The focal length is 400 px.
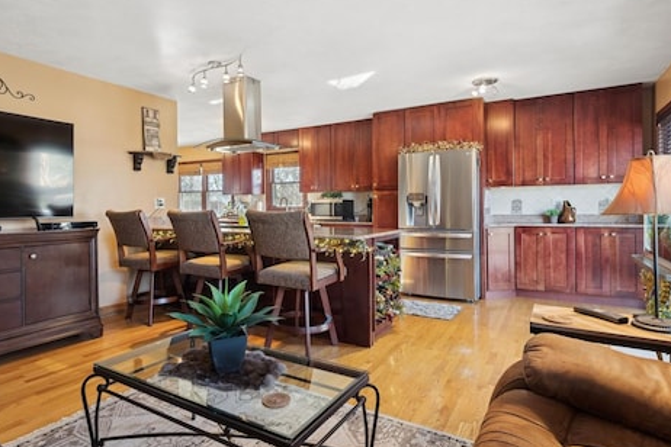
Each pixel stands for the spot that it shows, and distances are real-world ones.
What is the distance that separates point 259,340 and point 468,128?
347cm

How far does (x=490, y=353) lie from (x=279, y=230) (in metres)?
1.80

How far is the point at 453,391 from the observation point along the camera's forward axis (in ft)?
7.86

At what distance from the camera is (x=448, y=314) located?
4086mm

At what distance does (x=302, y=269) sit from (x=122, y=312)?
238cm

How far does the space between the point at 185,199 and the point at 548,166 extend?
6811 mm

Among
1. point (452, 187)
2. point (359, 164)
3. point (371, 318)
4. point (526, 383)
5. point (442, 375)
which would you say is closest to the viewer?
point (526, 383)

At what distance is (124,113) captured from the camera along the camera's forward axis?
13.4 feet

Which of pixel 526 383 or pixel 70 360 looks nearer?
pixel 526 383

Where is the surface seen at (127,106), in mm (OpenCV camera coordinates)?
(-2237, -1258, 4104)

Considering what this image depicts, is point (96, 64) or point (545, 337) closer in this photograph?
point (545, 337)

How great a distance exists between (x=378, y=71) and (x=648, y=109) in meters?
3.13

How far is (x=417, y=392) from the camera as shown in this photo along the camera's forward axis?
7.80 ft

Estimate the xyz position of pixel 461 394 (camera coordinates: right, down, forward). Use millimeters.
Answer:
(720, 979, 2358)

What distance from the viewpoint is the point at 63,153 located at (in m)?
3.45

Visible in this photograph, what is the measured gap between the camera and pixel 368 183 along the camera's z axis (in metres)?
6.01

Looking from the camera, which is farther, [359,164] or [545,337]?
[359,164]

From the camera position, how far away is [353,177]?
241 inches

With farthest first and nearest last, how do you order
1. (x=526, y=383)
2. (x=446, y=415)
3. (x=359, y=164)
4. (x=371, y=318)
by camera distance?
(x=359, y=164), (x=371, y=318), (x=446, y=415), (x=526, y=383)

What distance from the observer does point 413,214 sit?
490cm

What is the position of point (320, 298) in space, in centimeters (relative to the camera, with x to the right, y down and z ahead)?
(-13, 61, 329)

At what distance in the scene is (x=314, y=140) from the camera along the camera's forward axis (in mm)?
6421

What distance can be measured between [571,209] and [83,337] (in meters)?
5.29
